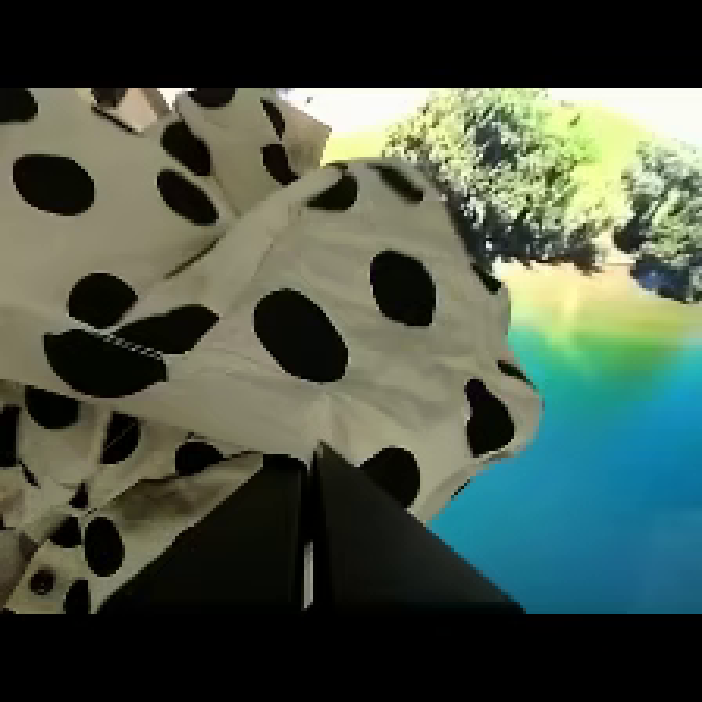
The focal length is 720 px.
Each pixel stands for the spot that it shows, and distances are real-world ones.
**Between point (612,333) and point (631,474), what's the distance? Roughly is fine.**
76 mm

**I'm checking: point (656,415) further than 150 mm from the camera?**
yep

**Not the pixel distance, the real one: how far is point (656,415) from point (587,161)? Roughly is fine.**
131 mm

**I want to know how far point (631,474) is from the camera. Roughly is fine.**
373 mm

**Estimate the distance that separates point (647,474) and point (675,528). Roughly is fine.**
33 mm

